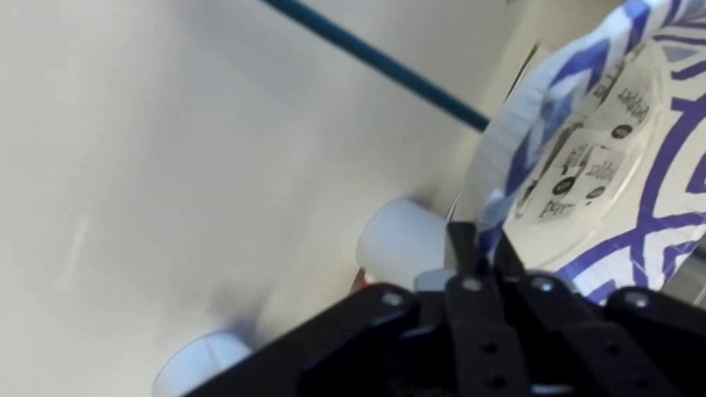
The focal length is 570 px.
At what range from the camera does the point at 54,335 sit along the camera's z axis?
12.73 inches

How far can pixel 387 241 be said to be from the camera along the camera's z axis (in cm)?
46.6

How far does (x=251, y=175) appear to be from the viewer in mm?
361

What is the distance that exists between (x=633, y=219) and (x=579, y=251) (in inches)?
0.92

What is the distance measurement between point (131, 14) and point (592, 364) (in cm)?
24.5

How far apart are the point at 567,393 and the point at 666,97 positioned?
0.445 ft

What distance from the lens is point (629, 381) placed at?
0.088 metres

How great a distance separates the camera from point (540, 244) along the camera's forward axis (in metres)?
0.211

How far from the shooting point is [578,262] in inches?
8.53

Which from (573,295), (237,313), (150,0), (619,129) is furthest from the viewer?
(237,313)

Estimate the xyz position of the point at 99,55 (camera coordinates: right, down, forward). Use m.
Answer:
(-0.115, -0.065, 0.260)

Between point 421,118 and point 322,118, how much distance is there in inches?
4.19

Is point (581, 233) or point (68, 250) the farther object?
point (68, 250)

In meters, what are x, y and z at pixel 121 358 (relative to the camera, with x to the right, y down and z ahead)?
(-0.148, 0.103, 0.367)

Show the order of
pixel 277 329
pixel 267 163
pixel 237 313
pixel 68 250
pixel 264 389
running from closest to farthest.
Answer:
1. pixel 264 389
2. pixel 68 250
3. pixel 267 163
4. pixel 237 313
5. pixel 277 329

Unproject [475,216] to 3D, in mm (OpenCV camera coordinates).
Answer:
(33, 5, 150)

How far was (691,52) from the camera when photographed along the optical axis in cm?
17.4

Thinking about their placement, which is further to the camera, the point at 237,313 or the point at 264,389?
the point at 237,313

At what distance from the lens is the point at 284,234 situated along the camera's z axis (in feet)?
1.355

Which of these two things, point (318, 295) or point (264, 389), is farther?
point (318, 295)

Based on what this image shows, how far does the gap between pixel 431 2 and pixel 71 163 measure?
250 millimetres

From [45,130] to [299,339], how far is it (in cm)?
21.0

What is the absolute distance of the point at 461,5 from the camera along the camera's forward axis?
0.411 m
